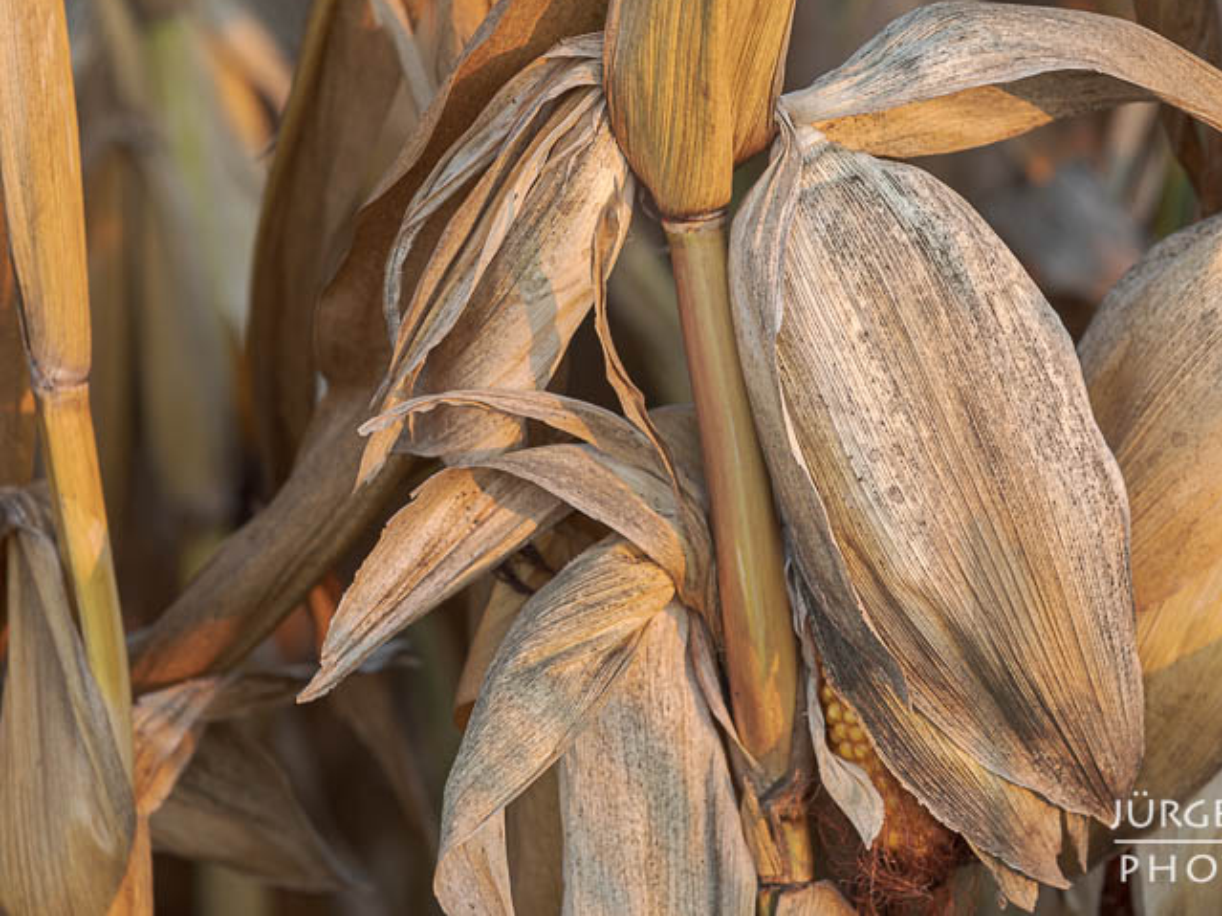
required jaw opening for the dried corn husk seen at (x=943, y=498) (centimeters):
8.6
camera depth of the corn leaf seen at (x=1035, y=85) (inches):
24.0
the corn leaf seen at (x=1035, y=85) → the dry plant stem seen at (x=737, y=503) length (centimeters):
14.5
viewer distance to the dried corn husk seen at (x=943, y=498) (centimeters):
56.8
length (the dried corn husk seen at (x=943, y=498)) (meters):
0.206
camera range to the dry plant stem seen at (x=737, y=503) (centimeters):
59.1
